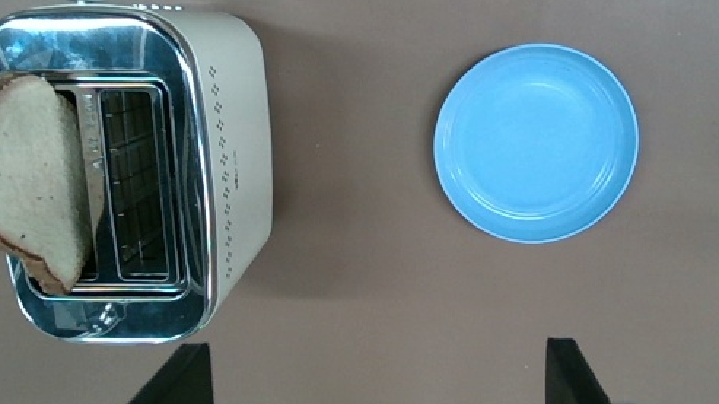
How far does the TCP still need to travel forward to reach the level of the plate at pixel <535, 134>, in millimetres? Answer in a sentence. Projected onto the approach axis, the distance from the fingertips to the plate at pixel <535, 134> comes to 403 mm.
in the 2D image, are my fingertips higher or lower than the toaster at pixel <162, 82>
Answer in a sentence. The fingertips are lower in the 2D image.
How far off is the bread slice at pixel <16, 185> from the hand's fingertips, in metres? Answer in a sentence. Right now, the bread slice at pixel <16, 185> is 0.307 m from the gripper tips.
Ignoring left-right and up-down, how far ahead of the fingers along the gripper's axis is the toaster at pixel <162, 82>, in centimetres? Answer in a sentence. The remaining forward travel before the fingers are even with the toaster at pixel <162, 82> is 22.2 cm.
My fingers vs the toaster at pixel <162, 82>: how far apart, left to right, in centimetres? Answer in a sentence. Centering the tool tip on the toaster at pixel <162, 82> calls for a sideways translation of 16.2 cm to the left.
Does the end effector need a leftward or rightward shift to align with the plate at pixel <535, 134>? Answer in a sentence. In this image, the plate at pixel <535, 134> sits on the gripper's right.
